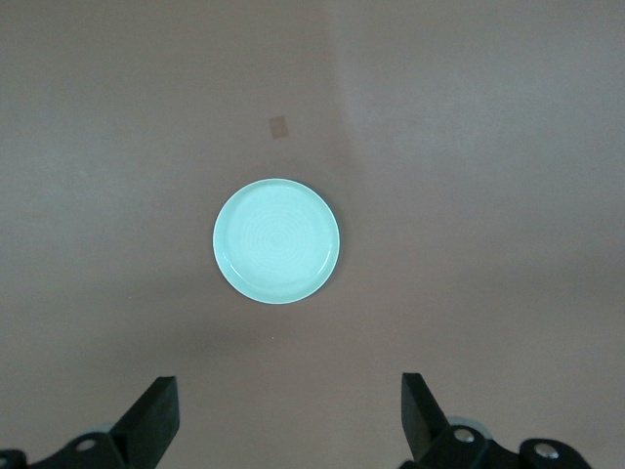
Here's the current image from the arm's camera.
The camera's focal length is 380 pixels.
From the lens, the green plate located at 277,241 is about 56.7 cm away.
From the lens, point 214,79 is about 53.7 cm away.
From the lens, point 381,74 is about 53.5 cm away.
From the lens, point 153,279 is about 57.6 cm away.
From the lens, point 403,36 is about 52.8 cm away.
